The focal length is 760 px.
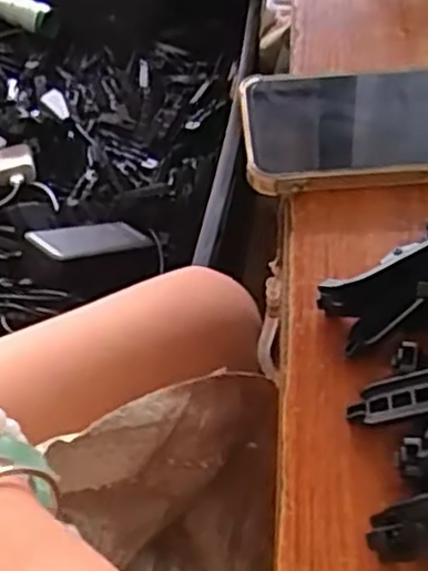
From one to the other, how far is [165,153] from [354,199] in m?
0.56

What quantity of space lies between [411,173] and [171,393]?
0.16 meters

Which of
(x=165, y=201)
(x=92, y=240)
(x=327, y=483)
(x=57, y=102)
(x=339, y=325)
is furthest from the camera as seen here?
(x=57, y=102)

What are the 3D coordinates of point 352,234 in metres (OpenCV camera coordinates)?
(0.065, -0.024, 0.351)

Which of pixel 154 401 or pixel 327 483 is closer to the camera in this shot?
pixel 327 483

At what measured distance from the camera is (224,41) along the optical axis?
1.05 m

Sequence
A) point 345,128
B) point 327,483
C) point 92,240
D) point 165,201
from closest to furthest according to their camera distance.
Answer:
point 327,483
point 345,128
point 92,240
point 165,201

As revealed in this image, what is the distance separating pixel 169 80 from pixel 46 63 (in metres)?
0.17

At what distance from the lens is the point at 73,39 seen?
104.8cm

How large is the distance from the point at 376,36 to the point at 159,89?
0.57 m

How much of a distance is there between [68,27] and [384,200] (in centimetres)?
82.5

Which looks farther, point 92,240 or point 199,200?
point 199,200

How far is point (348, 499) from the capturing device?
270 mm

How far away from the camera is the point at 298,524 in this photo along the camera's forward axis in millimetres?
266

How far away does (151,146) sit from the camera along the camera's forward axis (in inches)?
35.61

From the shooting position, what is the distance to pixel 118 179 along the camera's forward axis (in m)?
0.86

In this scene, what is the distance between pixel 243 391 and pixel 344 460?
86 millimetres

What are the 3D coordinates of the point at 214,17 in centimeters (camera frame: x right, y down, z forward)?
(0.1, -37.2, 104.4)

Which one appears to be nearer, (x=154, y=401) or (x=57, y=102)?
(x=154, y=401)

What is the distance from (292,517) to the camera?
268 millimetres

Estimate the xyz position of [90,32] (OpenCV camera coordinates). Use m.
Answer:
(-0.172, -0.353, 1.063)

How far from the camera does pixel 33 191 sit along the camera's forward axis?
854mm

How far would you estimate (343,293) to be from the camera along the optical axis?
1.020 feet
